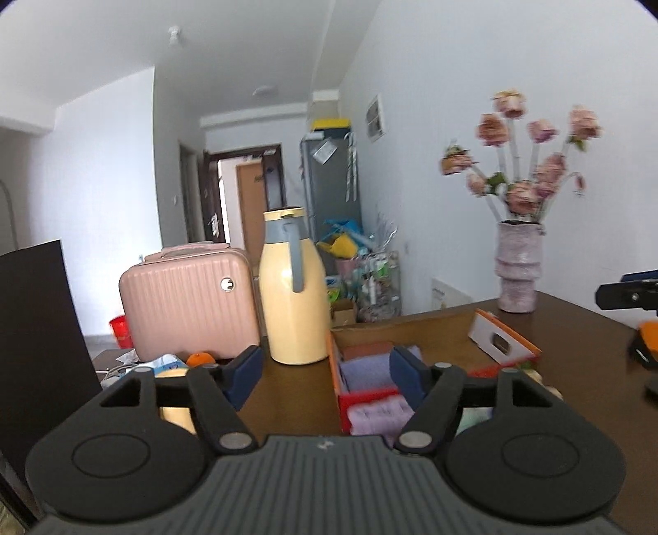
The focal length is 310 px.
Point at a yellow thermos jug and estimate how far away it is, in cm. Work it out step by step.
Location: (293, 290)
Opposite edges: (283, 209), (303, 364)
Size in the image = √((303 − 283)² + (364 − 209)²) = 156 px
Actual size ≈ 30.5 cm
Distance = focal length × actual size ÷ size in the image = 310 × 30.5 ÷ 156 = 60.6 cm
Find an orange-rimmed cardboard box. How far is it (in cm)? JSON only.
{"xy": [476, 342], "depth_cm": 58.6}
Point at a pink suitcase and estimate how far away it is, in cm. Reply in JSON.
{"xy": [188, 299], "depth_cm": 58.5}
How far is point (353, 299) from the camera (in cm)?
270.2
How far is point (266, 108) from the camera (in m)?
4.029
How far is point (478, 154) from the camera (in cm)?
109.2
